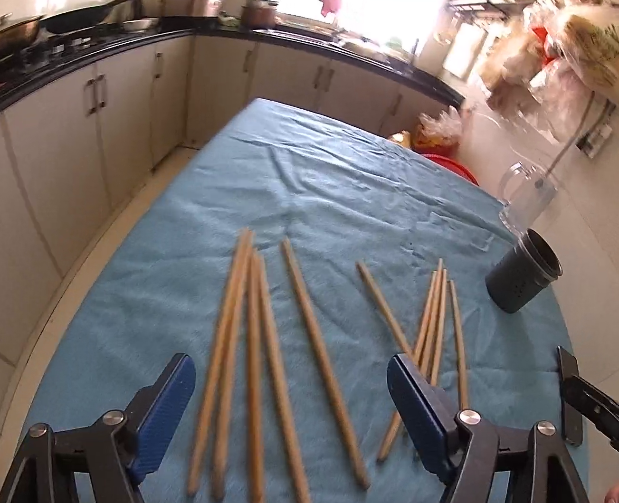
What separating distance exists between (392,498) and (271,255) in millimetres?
240

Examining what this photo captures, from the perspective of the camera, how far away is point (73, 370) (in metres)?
0.147

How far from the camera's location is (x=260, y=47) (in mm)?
1201

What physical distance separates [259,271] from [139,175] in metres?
1.320

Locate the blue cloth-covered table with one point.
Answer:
(342,191)

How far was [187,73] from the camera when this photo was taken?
128.8 cm

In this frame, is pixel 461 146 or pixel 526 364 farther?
pixel 461 146

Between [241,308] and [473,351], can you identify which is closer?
[241,308]

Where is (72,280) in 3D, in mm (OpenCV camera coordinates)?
(-932, 90, 870)

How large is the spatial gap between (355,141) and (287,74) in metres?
1.046

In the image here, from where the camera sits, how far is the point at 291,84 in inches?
52.89

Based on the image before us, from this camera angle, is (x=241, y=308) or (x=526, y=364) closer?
(x=241, y=308)

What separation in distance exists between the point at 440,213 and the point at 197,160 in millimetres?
385

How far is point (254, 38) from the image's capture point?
45.95 inches

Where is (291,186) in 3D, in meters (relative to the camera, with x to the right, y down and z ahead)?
(-0.022, -0.083, 0.369)

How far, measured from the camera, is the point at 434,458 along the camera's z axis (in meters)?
0.063

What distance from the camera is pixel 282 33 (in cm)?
131.6

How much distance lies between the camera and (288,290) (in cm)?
25.9
